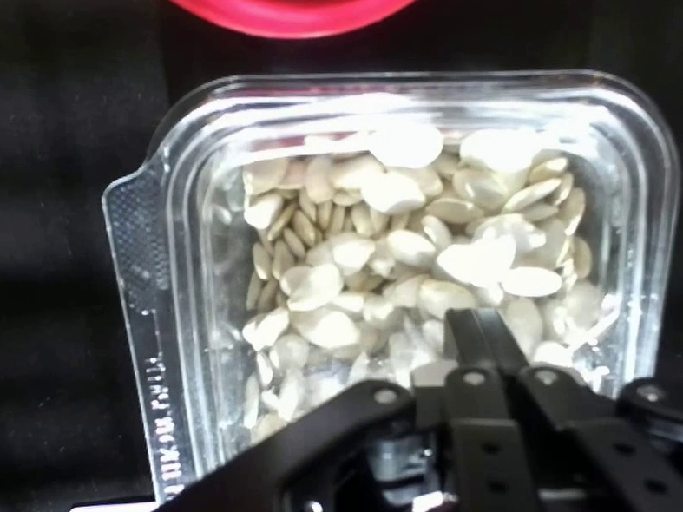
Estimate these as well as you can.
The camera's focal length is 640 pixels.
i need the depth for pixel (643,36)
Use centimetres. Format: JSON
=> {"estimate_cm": 21.5}
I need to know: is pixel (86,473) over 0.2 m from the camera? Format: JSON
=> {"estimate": true}
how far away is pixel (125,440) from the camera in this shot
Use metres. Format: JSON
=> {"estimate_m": 0.268}
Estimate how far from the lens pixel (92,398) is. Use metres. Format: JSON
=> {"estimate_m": 0.262}
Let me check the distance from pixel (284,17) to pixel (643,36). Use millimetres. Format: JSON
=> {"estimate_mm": 123}
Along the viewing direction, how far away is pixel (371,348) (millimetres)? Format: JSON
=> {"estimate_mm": 204}
